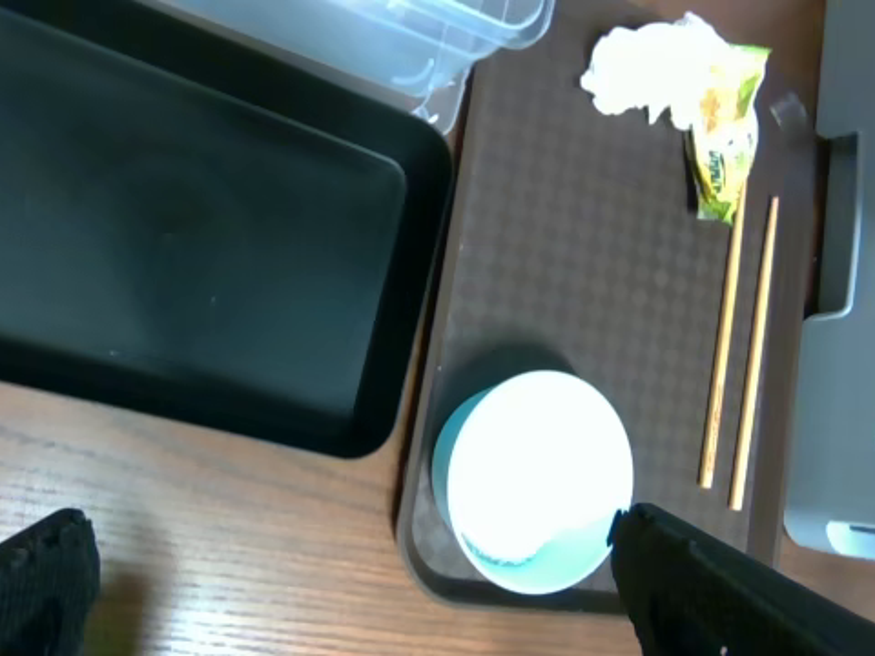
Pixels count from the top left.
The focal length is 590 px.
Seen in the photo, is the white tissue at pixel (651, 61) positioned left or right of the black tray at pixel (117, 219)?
right
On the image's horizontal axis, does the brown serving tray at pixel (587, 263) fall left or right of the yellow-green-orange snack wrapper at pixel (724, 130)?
left
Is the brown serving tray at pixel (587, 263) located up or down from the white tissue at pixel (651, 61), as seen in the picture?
down
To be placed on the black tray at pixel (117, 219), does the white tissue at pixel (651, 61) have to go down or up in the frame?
down
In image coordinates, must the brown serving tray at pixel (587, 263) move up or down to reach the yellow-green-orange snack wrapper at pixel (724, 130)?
up
